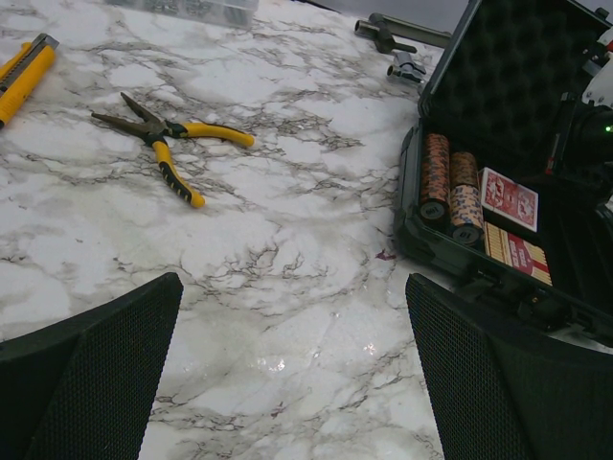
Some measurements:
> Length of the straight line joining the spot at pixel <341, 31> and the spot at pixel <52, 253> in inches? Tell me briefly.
Close to 22.5 inches.
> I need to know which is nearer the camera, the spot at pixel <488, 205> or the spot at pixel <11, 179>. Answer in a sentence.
The nearer one is the spot at pixel <11, 179>.
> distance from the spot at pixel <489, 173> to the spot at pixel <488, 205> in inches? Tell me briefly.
Around 2.0 inches, point to point.
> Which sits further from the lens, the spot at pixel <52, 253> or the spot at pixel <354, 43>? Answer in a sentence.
That's the spot at pixel <354, 43>.
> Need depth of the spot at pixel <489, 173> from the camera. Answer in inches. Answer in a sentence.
The camera is 20.2 inches from the spot at pixel <489, 173>.
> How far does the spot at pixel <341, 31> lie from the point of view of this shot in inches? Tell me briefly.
About 25.6 inches.
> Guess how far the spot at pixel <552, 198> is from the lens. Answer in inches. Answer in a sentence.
That's 21.4 inches.
